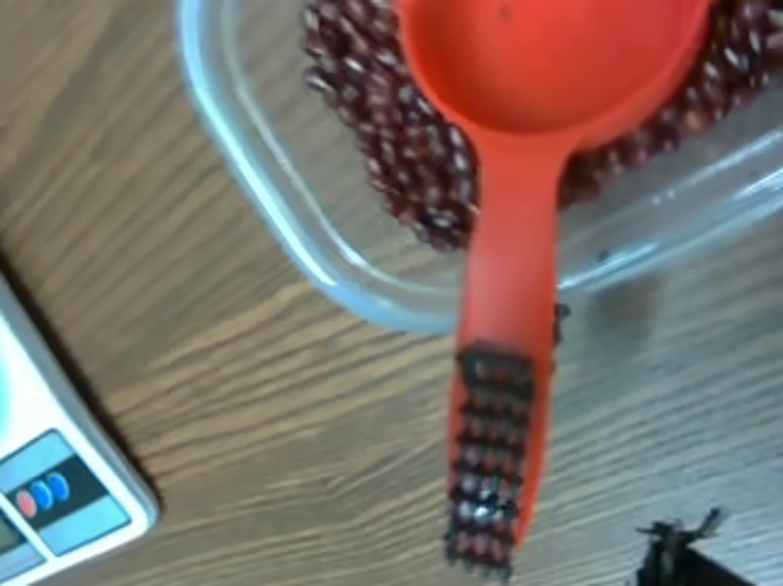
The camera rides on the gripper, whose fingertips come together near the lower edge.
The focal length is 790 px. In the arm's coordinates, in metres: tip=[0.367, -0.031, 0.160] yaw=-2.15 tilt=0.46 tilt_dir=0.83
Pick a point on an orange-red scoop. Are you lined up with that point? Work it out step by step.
Orange-red scoop: pixel (553, 1)
Where the gripper would land: (496, 323)
Gap right in the picture: about -0.001 m
Gap up in the picture: about 0.064 m
Picture right, in the arm's axes = (cos(yaw), sin(yaw)) = (cos(-2.15), sin(-2.15)) = (-0.547, -0.837)
Picture up, in the arm's axes = (-sin(yaw), cos(yaw)) = (0.837, -0.547)
Move = gap right * picture right + gap up * picture up = -0.001 * (-0.547, -0.837) + 0.064 * (0.837, -0.547) = (0.054, -0.034) m
Goal = tip + move = (0.367, -0.031) + (0.054, -0.034) = (0.421, -0.065) m
Length of the move = sqrt(0.054^2 + (-0.034)^2) = 0.064 m
Lined up (within 0.02 m)? 0.064 >= 0.02, so no
